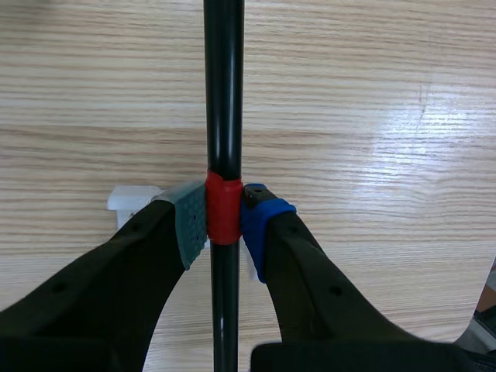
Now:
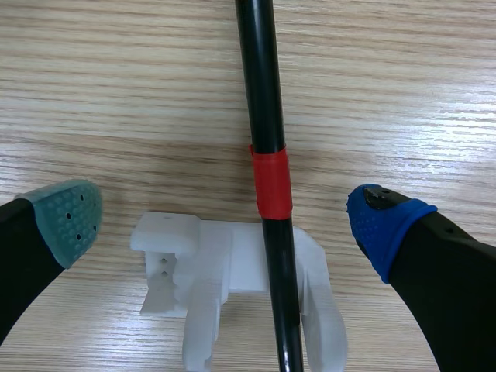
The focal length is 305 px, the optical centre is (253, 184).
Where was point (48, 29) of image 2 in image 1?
[39, 46]
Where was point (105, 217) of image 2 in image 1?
[83, 194]
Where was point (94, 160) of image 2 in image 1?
[75, 146]
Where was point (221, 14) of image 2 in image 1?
[168, 34]
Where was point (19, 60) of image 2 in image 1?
[15, 69]
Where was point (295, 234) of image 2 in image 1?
hidden
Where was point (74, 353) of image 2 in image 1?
hidden
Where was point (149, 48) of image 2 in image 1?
[117, 59]
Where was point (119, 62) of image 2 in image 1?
[94, 69]
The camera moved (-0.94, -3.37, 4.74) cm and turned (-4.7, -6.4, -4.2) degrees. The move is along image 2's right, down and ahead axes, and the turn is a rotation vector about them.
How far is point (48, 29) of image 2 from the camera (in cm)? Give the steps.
Same point in image 1: (39, 46)
Lens distortion: small
With the camera's turn undone = (39, 46) rotated by (4.7, 6.4, 4.2) degrees = (90, 11)
Parallax in x = 90 - 48 = 42 px
Pixels from centre = 90 - 253 = -163 px
Depth = (focal length × move right - pixels from centre × move ahead) / parallax = (305 × (-0.94) - (-163) × 4.74) / 42 = (-286.7 - (-772.62)) / 42 = 485.92 / 42 = 11.6 cm
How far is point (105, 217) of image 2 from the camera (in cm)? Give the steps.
Same point in image 1: (83, 194)
Lens distortion: small
With the camera's turn undone = (83, 194) rotated by (4.7, 6.4, 4.2) degrees = (126, 158)
Parallax in y = 158 - 217 = -59 px
Pixels from centre = 158 - 184 = -26 px
Depth = (focal length × move down - pixels from centre × move ahead) / parallax = (305 × (-3.37) - (-26) × 4.74) / (-59) = (-1027.85 - (-123.24)) / (-59) = -904.61 / (-59) = 15.3 cm
